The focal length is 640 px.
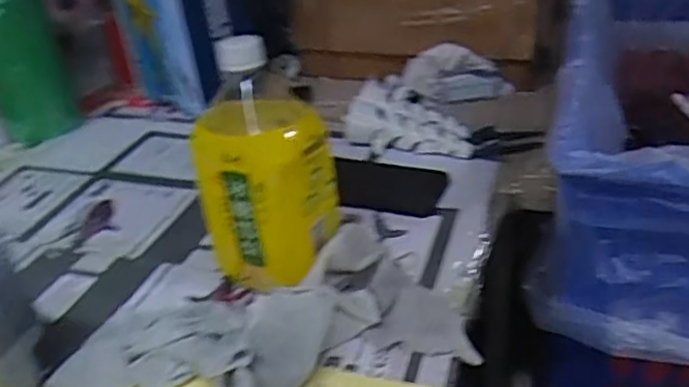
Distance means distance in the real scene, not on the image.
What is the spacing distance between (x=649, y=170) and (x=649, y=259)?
0.079m

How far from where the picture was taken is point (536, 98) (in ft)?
2.681

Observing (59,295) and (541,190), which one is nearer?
(59,295)

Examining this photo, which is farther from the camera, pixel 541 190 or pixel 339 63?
pixel 339 63

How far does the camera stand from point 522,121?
2.630 feet

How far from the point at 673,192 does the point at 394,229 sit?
9.36 inches

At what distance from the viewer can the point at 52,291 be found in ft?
1.822

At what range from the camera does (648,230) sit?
477 mm

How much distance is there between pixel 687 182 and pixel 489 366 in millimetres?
633

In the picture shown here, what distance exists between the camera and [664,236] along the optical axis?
475 mm

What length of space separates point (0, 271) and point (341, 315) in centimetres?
22.9

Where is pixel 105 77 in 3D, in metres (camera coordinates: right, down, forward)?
(-0.422, -0.205, 1.136)

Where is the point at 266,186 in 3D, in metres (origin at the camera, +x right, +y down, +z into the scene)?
(-0.056, -0.005, 0.463)

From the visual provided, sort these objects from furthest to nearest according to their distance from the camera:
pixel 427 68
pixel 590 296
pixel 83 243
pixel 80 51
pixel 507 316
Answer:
1. pixel 80 51
2. pixel 507 316
3. pixel 427 68
4. pixel 83 243
5. pixel 590 296

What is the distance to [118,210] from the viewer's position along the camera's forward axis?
0.668 metres

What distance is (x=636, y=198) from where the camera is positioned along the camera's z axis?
466mm

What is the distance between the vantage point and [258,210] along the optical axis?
1.569ft

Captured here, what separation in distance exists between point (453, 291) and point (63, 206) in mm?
427

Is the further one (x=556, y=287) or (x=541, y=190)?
(x=541, y=190)

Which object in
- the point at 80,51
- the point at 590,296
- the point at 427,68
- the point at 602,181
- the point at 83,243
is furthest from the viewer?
the point at 80,51

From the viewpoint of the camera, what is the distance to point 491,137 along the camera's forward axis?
0.685 m

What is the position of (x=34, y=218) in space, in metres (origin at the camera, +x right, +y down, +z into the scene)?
(-0.320, 0.026, 0.666)

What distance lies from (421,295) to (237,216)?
15.7 centimetres
